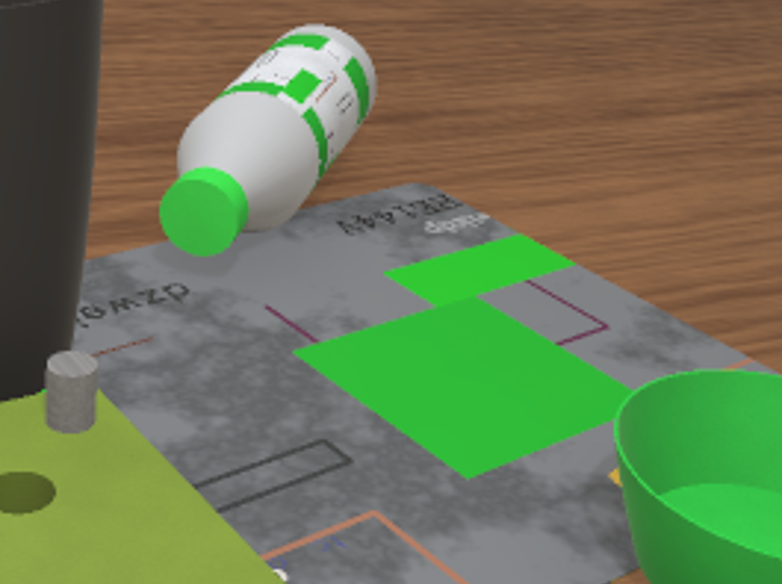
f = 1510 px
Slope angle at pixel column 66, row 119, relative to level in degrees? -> 89
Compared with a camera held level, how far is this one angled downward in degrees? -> 27
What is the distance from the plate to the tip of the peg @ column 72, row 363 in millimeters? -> 18
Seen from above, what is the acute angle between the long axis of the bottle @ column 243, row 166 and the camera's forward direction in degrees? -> 9
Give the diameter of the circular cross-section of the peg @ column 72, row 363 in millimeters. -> 14
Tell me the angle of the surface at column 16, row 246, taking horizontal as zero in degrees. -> 87
